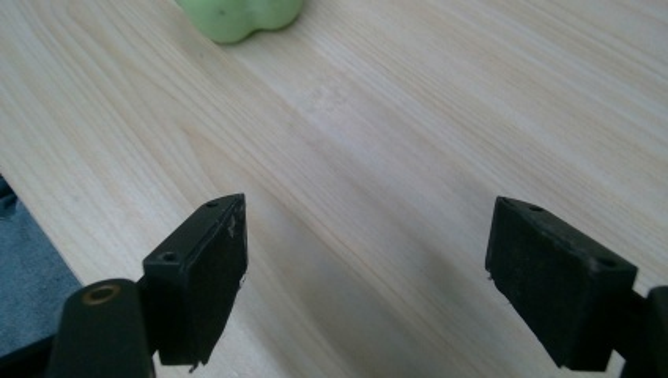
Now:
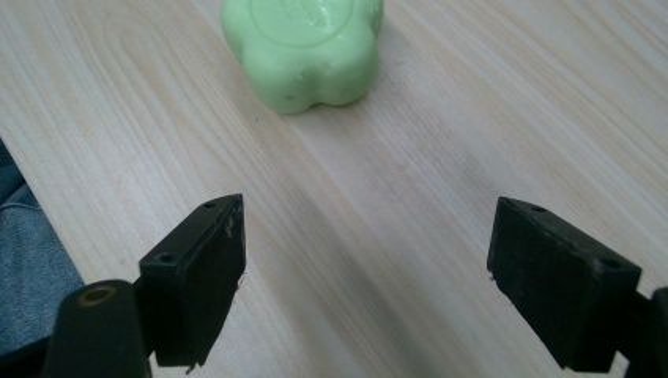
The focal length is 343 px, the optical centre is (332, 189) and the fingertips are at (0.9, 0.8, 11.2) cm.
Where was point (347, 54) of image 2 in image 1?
out of view
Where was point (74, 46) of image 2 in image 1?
[22, 20]
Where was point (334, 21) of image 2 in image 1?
out of view
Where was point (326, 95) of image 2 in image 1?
[259, 11]
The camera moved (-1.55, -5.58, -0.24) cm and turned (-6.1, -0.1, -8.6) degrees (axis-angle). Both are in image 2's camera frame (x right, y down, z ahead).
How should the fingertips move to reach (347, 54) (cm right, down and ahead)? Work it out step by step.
In image 1: out of view, so can't triangulate
Estimated depth ≈ 12.2 cm
Right of the camera = (x - centre x) * depth / focal length = (347 - 332) * 12.2 / 343 = 0.5 cm
Down from the camera = (y - centre y) * depth / focal length = (54 - 189) * 12.2 / 343 = -4.8 cm
Offset = (right, down, depth) - fingertips = (0.5, -4.8, 12.2) - (0.9, 0.8, 11.2) = (-0.4, -5.6, 1.0) cm
If I closed now, would that point be between the fingertips? no
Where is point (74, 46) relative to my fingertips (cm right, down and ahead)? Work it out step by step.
In image 1: (22, 20)
Lens distortion: small
Corrected for the turn = (22, 20) rotated by (6.1, 0.1, 8.6) degrees = (35, -77)
Disparity in y = -77 - 46 = -123 px
Pixels from centre = -77 - 189 = -266 px
Depth = (focal length * move down - pixels from centre * move ahead) / disparity = (343 * (-5.58) - (-266) * (-0.24)) / (-123) = (-1913.94 - 63.84) / (-123) = -1977.78 / (-123) = 16.1 cm
Right of the camera ≈ -12.3 cm
Down from the camera ≈ -6.8 cm
Offset = (right, down, depth) - fingertips = (-12.3, -6.8, 16.1) - (0.9, 0.8, 11.2) = (-13.2, -7.6, 4.9) cm
If I closed now, would that point be between the fingertips? no
